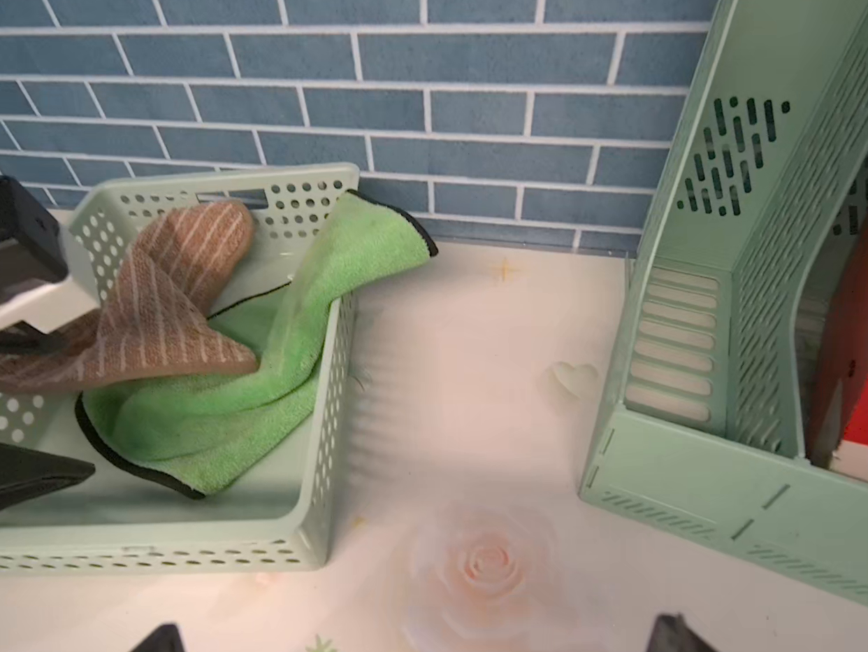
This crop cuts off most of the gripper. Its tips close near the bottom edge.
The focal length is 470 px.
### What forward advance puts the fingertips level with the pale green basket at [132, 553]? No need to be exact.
13 cm.

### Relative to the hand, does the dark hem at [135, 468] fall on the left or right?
Left.

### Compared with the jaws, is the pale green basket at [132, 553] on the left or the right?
Left.

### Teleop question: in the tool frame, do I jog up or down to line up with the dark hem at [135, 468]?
Down.

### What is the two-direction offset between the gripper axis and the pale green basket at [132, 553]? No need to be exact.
15 cm left, then 11 cm down.

